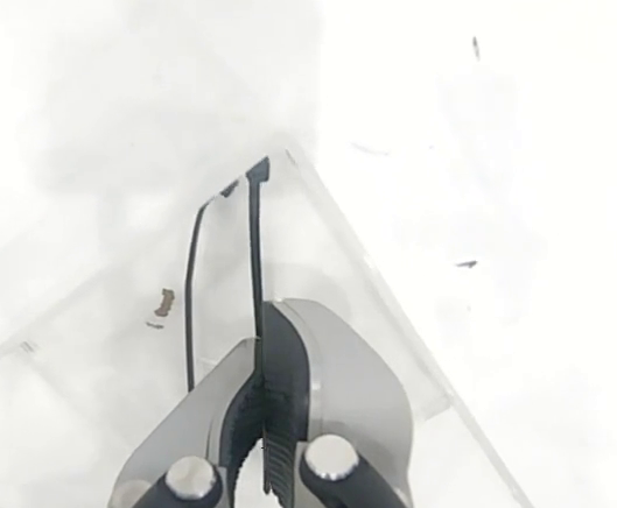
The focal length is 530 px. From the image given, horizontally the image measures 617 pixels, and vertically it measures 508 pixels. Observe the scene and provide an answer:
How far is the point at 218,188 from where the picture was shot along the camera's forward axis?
122 millimetres

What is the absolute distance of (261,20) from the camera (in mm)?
114

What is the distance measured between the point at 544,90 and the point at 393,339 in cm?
6.4

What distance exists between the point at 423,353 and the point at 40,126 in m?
0.107

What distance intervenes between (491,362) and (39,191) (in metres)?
0.121

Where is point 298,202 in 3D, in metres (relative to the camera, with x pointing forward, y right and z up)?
(0.124, -0.003, 0.011)

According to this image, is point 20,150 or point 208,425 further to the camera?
point 20,150

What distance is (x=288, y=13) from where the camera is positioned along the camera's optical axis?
11.4 cm

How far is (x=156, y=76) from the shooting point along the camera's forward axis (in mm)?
115

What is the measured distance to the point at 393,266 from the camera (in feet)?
0.427

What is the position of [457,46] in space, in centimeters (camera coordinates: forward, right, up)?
(11.8, 3.0, 4.1)

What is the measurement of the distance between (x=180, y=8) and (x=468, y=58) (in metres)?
0.060

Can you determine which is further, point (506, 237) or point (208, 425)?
point (506, 237)

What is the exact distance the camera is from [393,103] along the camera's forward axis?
120 millimetres

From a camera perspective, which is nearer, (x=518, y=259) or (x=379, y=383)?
(x=379, y=383)

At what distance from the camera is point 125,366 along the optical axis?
133 millimetres

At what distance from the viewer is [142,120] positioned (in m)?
0.117
